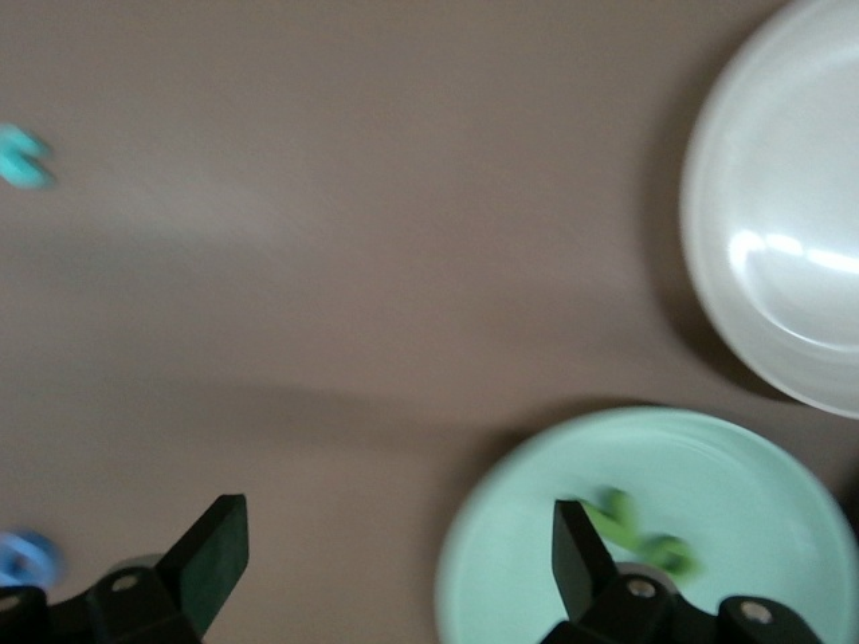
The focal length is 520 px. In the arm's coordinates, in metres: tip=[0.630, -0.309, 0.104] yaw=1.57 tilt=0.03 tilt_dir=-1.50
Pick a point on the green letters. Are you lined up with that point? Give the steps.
Green letters: at (632, 537)
Where the gripper would land: (420, 430)
Error right in the image ≈ 0.107 m
Error up in the image ≈ -0.055 m
Image right, in the arm's axes = (cos(yaw), sin(yaw)) = (cos(1.57), sin(1.57)) = (0.001, 1.000)
Image up, in the arm's axes = (-sin(yaw), cos(yaw)) = (-1.000, 0.001)
Move = error right × image right + error up × image up = 0.107 × (0.001, 1.000) + (-0.055) × (-1.000, 0.001) = (0.055, 0.107) m
Target = tip + move = (0.630, -0.309) + (0.055, 0.107) = (0.685, -0.202) m
Distance to move = √(0.055² + 0.107²) = 0.120 m
Lined up (within 0.02 m)? 0.120 ≥ 0.02, so no
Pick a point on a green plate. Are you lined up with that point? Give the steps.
Green plate: at (538, 565)
Where the gripper would land: (420, 430)
Error right in the image ≈ 0.060 m
Error up in the image ≈ -0.072 m
Image right, in the arm's axes = (cos(yaw), sin(yaw)) = (cos(1.57), sin(1.57)) = (0.001, 1.000)
Image up, in the arm's axes = (-sin(yaw), cos(yaw)) = (-1.000, 0.001)
Move = error right × image right + error up × image up = 0.060 × (0.001, 1.000) + (-0.072) × (-1.000, 0.001) = (0.072, 0.060) m
Target = tip + move = (0.630, -0.309) + (0.072, 0.060) = (0.702, -0.249) m
Distance to move = √(0.072² + 0.060²) = 0.094 m
Lined up (within 0.02 m)? 0.094 ≥ 0.02, so no
